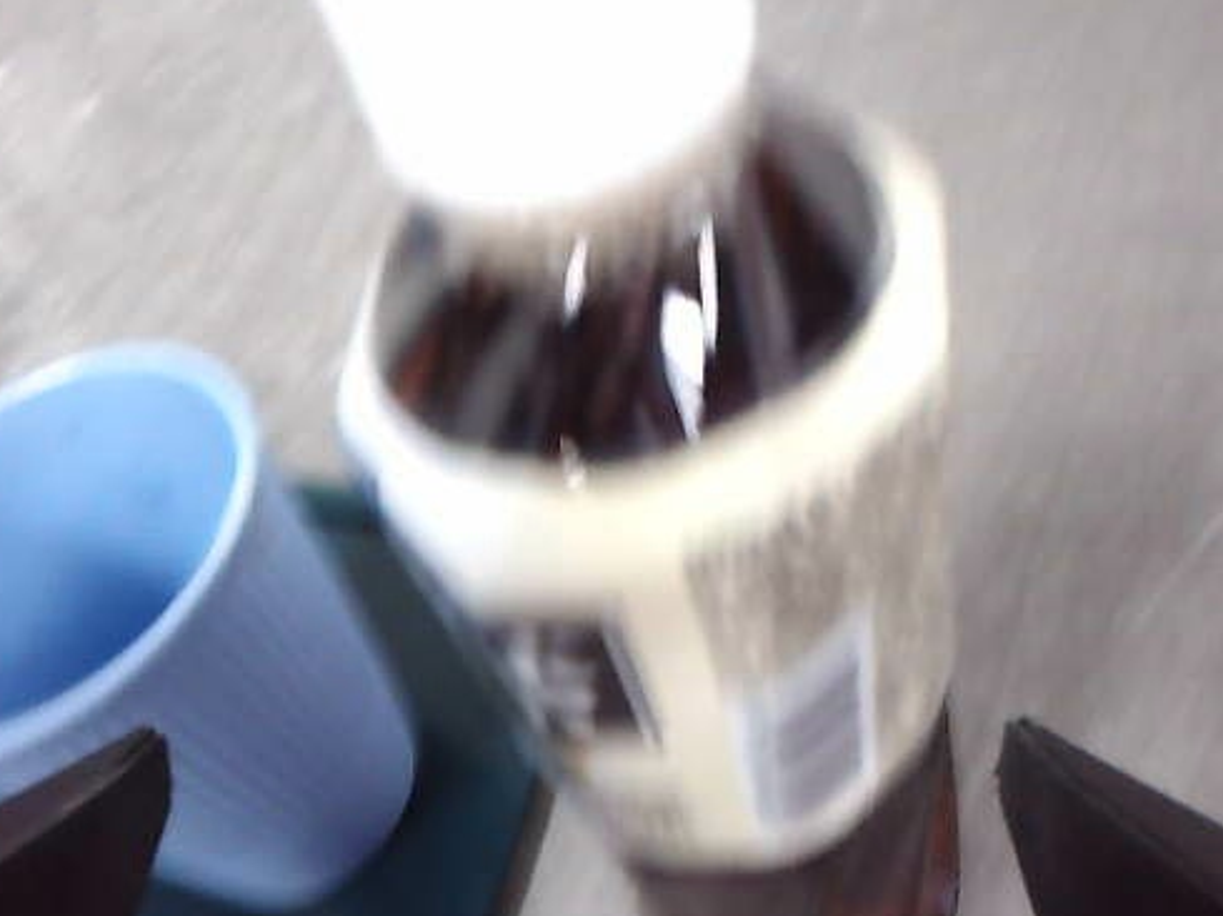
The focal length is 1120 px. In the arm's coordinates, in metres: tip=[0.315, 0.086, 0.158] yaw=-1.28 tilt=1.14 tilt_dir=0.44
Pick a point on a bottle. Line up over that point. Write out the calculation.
Bottle: at (689, 519)
Going straight down, the gripper lands at: (591, 760)
Error right in the picture ≈ 0.020 m
Error up in the picture ≈ -0.002 m
Picture right, in the arm's axes = (cos(yaw), sin(yaw)) = (cos(-1.28), sin(-1.28)) = (0.287, -0.958)
Picture up, in the arm's axes = (-sin(yaw), cos(yaw)) = (0.958, 0.287)
Move = error right · picture right + error up · picture up = 0.020 · (0.287, -0.958) + (-0.002) · (0.958, 0.287) = (0.004, -0.020) m
Goal = tip + move = (0.315, 0.086) + (0.004, -0.020) = (0.319, 0.066) m
Length of the move = √(0.004² + (-0.020)²) = 0.02040 m
Lined up before moving (within 0.02 m)? 0.02040 ≥ 0.02, so no
